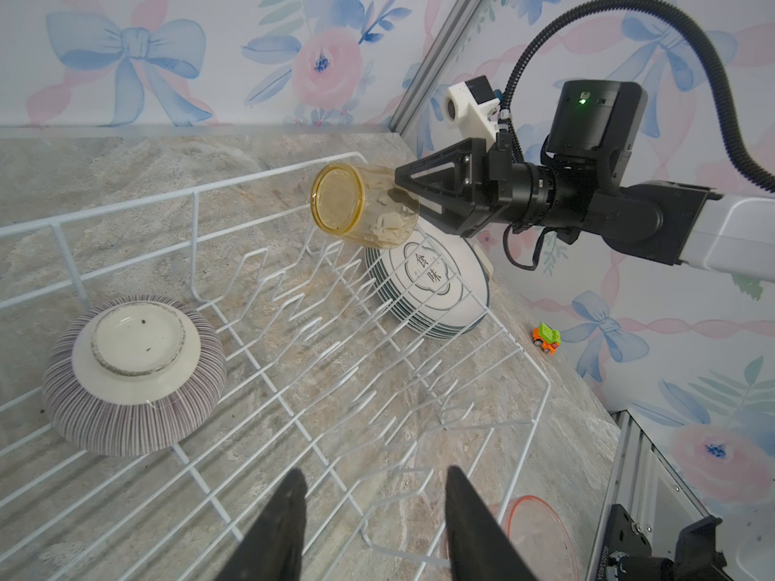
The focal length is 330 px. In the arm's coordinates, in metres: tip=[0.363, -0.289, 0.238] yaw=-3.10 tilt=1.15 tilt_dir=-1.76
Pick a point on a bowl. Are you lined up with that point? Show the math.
Bowl: pixel (134, 374)
Going straight down, the gripper lands at: (239, 530)
Gap right in the picture ≈ -0.090 m
Gap up in the picture ≈ 0.069 m
Picture right, in the arm's axes = (cos(yaw), sin(yaw)) = (cos(-3.10), sin(-3.10)) = (-0.999, -0.042)
Picture up, in the arm's axes = (-sin(yaw), cos(yaw)) = (0.042, -0.999)
Move = gap right * picture right + gap up * picture up = -0.090 * (-0.999, -0.042) + 0.069 * (0.042, -0.999) = (0.093, -0.065) m
New position = tip + move = (0.363, -0.289) + (0.093, -0.065) = (0.456, -0.354) m
Length of the move = sqrt(0.093^2 + (-0.065)^2) = 0.113 m
Lined up (within 0.02 m)? 0.113 >= 0.02, so no
